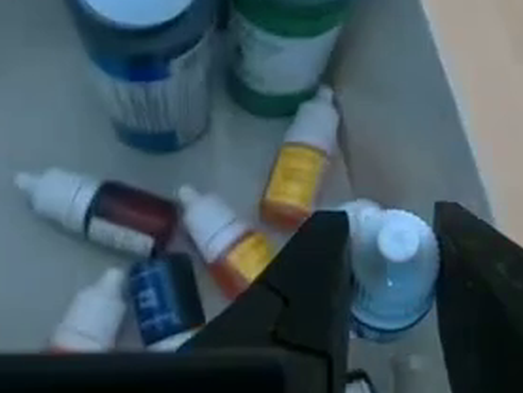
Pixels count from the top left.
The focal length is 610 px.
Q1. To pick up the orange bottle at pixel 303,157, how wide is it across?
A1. 16 mm

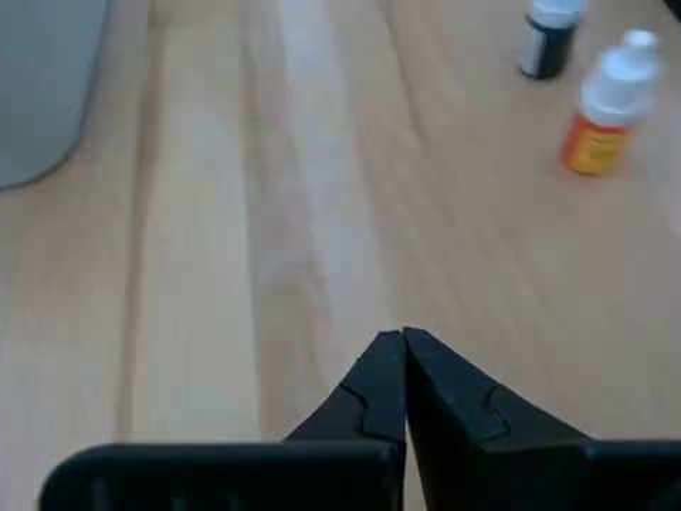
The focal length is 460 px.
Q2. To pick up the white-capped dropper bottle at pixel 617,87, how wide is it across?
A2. 19 mm

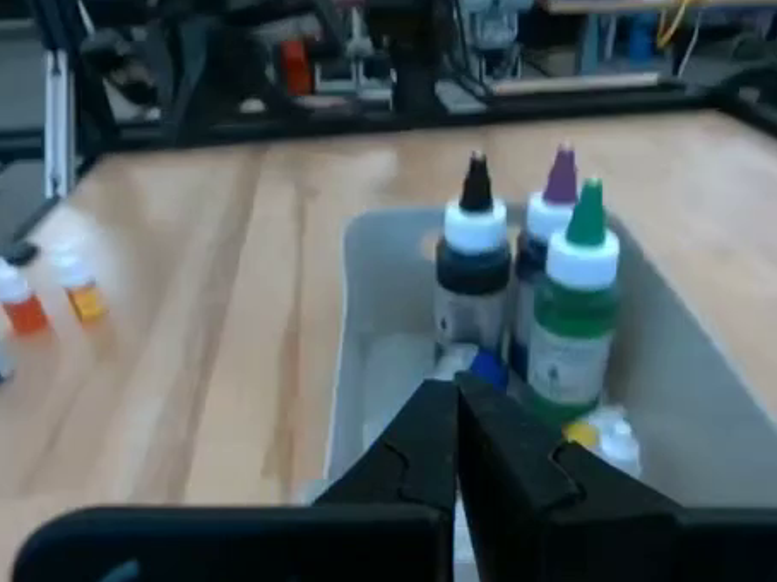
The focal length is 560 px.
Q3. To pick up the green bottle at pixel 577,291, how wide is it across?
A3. 31 mm

